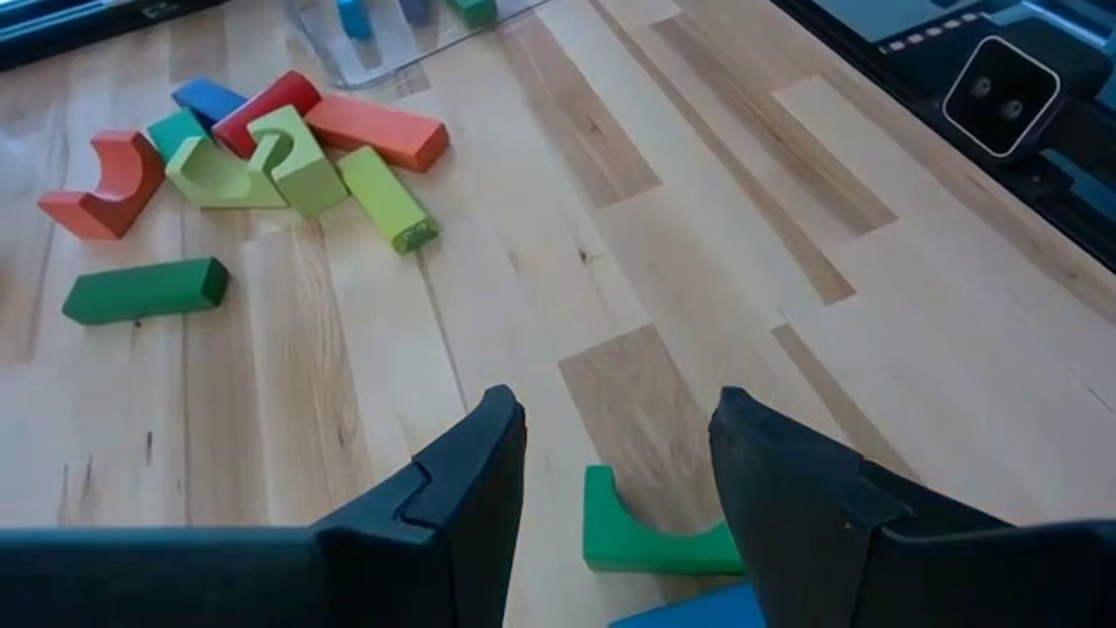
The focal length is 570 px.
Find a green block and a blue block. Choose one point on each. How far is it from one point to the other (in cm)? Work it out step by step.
Green block: pixel (171, 286), depth ≈ 28.1 cm
Blue block: pixel (203, 96), depth ≈ 36.6 cm
Gap in the image plane ≈ 13.5 cm
Depth gap = 36.6 - 28.1 = 8.5 cm
Straight-line distance = √(gap in the image plane² + depth gap²) = √(13.5² + 8.5²) = 16.0 cm
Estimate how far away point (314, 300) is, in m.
0.283
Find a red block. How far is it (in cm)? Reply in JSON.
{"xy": [292, 89], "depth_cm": 34.0}
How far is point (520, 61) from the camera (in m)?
0.371
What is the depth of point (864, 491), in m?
0.065
